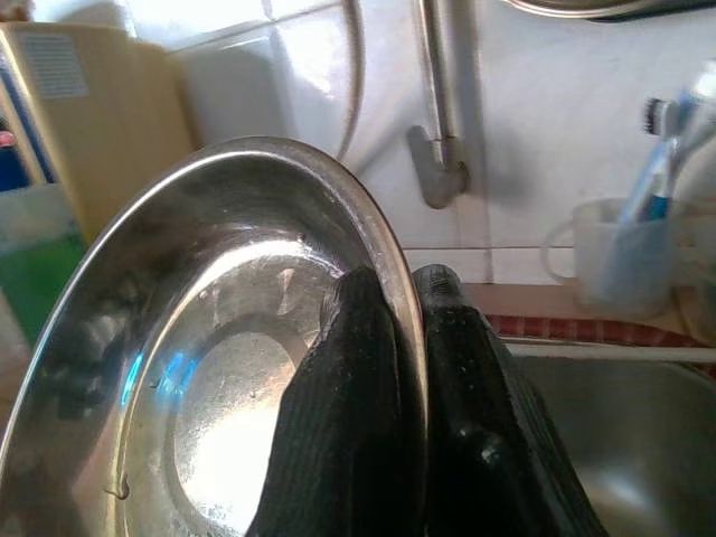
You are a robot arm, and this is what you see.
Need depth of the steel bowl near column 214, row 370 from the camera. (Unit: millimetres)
Its depth is about 163 millimetres.
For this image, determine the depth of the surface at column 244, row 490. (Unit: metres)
It's roughly 0.137 metres from the lens.
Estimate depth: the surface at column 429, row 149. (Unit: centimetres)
It's about 34.5 centimetres away.
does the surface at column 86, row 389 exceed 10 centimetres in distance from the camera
Yes.
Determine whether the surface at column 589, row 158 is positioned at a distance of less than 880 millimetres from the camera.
Yes.
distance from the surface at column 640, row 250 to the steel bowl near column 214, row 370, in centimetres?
Around 30.0 centimetres.
